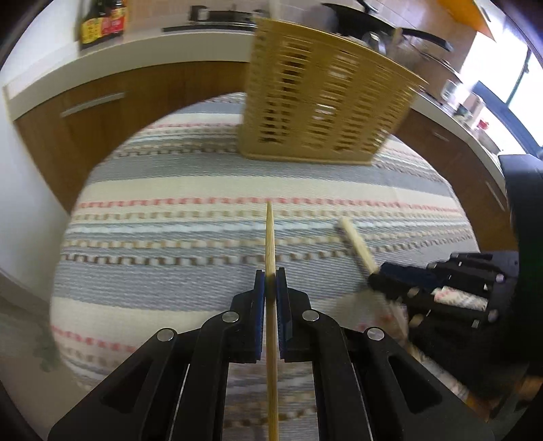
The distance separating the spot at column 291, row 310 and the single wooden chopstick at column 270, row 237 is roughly 6.5 cm.
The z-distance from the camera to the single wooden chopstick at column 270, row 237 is 14.3 cm.
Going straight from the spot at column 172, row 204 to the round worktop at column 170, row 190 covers 1.7 cm.
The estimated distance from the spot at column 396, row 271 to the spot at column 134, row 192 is 24.5 cm.
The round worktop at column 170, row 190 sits 18.1 cm from the camera.
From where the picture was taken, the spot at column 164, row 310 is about 12.8 cm away.
